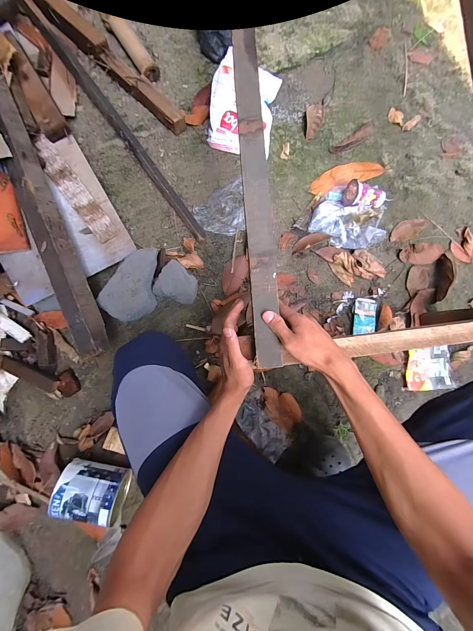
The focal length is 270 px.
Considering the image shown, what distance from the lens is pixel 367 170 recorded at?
2.506 feet

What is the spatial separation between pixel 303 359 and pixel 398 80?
94.1cm

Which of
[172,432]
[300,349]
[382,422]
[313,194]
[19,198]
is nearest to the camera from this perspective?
[382,422]

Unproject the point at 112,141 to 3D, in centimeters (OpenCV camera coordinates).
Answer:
(-34.8, -48.8, 75.3)

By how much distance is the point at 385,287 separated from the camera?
0.752 meters

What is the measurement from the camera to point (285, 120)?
31.57 inches

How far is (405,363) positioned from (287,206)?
0.535 metres

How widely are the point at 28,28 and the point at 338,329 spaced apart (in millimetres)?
1197

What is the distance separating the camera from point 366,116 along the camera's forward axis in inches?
31.26

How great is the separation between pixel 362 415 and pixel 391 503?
10.3cm

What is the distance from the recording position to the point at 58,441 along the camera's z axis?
0.644 meters

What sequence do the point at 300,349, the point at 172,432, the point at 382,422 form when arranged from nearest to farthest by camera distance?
the point at 382,422 < the point at 300,349 < the point at 172,432

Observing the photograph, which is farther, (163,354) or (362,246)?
(362,246)

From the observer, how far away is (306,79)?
815mm

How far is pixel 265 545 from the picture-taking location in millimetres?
375

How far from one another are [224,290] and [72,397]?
46.2 cm

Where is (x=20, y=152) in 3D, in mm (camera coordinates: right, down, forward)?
(-469, -354, 585)

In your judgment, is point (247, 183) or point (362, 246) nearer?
point (247, 183)

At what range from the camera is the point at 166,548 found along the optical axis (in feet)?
1.019

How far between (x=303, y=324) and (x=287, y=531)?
0.295 meters

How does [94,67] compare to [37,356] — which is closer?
[37,356]

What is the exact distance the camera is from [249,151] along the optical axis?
0.450 meters

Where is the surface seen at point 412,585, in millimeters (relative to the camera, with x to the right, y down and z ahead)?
(247, 379, 378)
